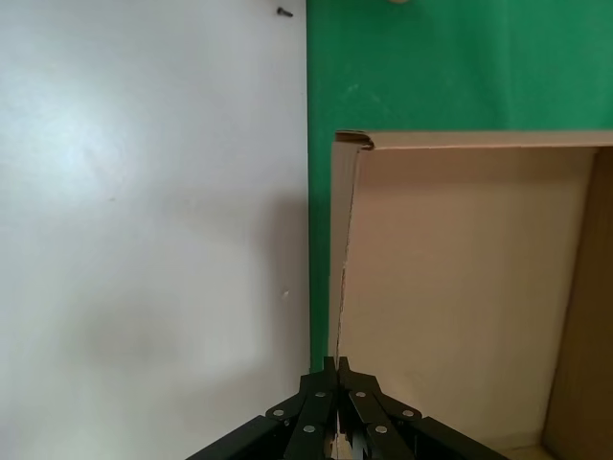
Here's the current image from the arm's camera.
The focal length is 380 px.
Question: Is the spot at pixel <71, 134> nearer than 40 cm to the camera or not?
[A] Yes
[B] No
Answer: [A]

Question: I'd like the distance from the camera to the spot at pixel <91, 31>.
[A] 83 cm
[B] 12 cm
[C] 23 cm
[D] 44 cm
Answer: [C]

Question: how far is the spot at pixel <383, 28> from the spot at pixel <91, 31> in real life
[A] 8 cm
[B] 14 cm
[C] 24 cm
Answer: [C]

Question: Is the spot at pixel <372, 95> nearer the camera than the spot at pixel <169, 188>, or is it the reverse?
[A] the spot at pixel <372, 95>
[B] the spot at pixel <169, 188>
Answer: [B]

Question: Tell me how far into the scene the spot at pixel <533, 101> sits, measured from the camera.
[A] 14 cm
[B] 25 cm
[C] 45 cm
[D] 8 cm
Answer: [C]

